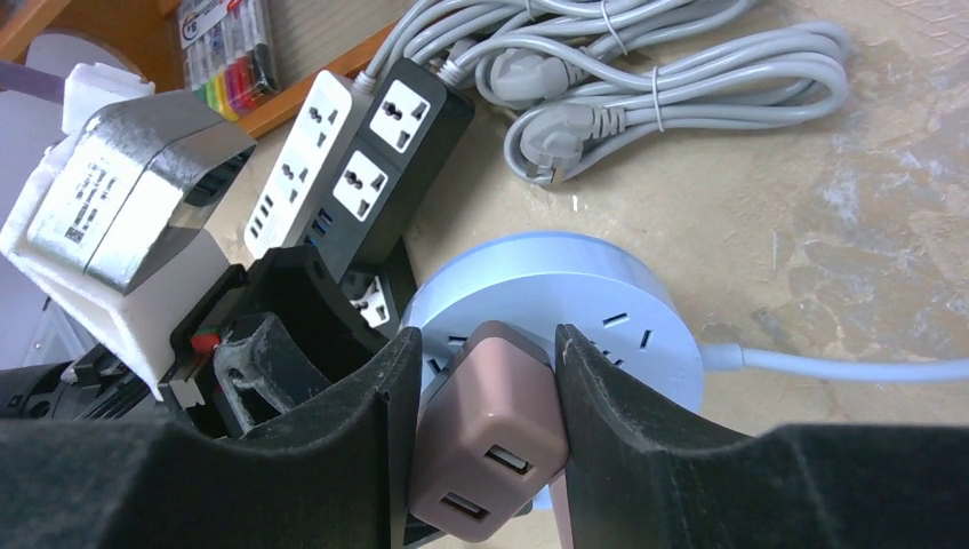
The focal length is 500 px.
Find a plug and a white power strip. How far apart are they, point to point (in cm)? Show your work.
Plug: at (489, 440), depth ≈ 11.2 cm
White power strip: at (334, 108), depth ≈ 34.3 cm
Difference in the image plane ≈ 19.2 cm
Depth difference = 34.3 − 11.2 = 23.1 cm
Total distance = √(difference in the image plane² + depth difference²) = √(19.2² + 23.1²) = 30.0 cm
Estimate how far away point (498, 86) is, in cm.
28.0
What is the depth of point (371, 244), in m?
0.317
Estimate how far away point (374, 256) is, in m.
0.327
